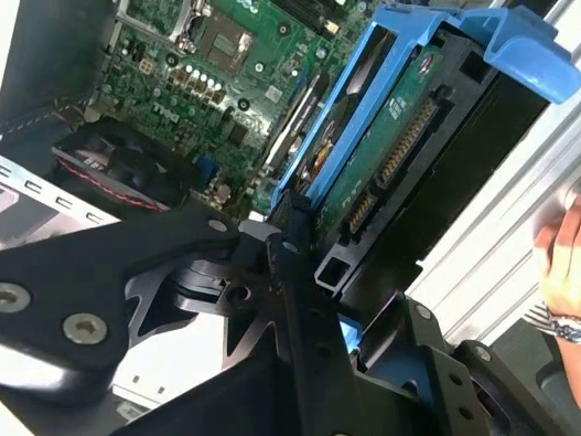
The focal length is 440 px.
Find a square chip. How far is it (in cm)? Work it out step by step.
Pixel: (226, 41)
Edges: (204, 31), (246, 56)
Apparent size = sqrt((246 - 204)**2 + (56 - 31)**2) = 49 px
True size ~ 4.1 cm
Depth = focal length * true size / apparent size = 440 * 4.1 / 49 = 36.8 cm
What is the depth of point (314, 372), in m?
0.075
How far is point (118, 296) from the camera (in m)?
0.076
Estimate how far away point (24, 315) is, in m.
0.064
